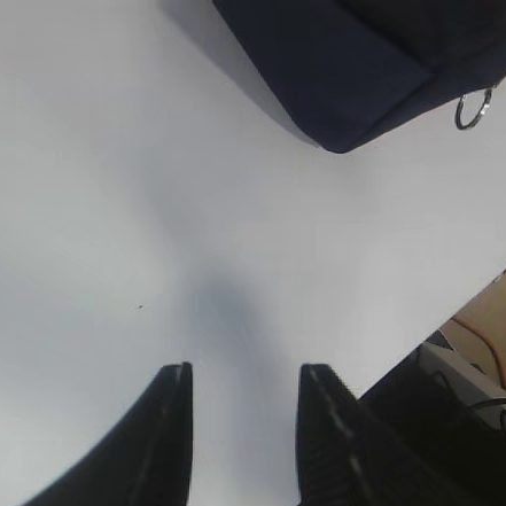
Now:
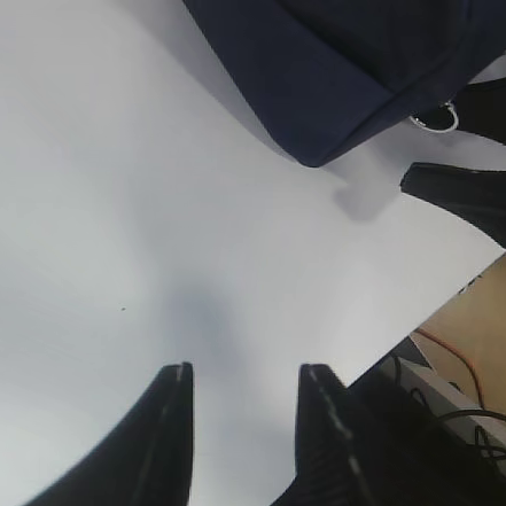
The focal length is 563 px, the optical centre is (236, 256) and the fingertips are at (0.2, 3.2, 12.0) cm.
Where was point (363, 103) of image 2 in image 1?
[397, 85]
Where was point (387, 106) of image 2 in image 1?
[424, 87]
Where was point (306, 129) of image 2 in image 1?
[334, 116]
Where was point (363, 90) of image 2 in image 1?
[400, 74]
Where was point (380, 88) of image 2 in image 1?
[418, 68]
